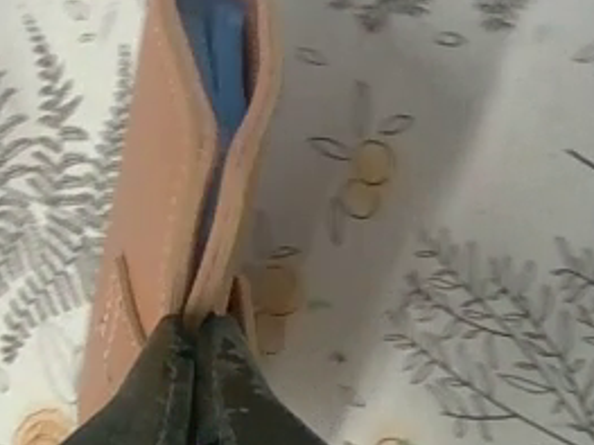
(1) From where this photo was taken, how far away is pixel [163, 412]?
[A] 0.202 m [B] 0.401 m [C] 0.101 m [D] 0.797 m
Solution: C
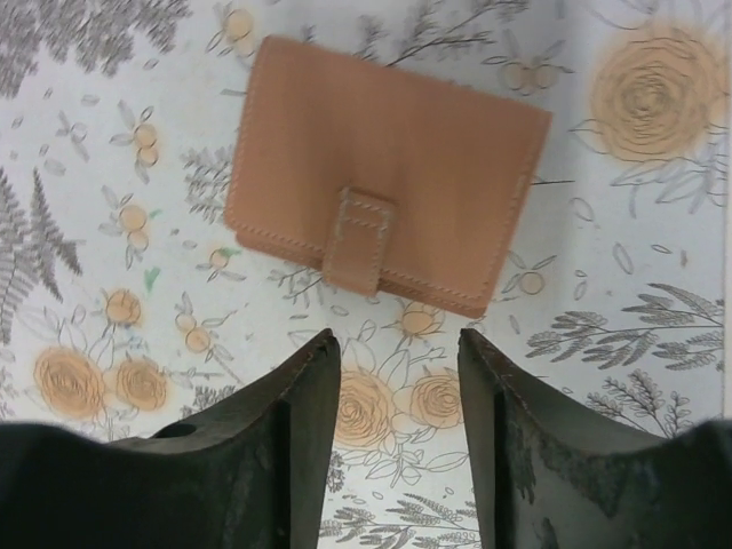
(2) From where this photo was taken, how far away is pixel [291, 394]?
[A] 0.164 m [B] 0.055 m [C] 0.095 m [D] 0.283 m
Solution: C
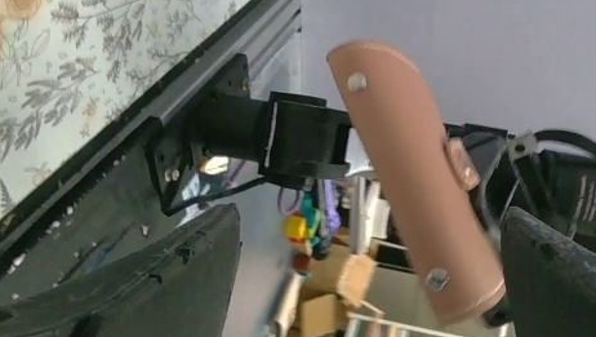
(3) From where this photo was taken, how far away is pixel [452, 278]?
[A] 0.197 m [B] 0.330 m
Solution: A
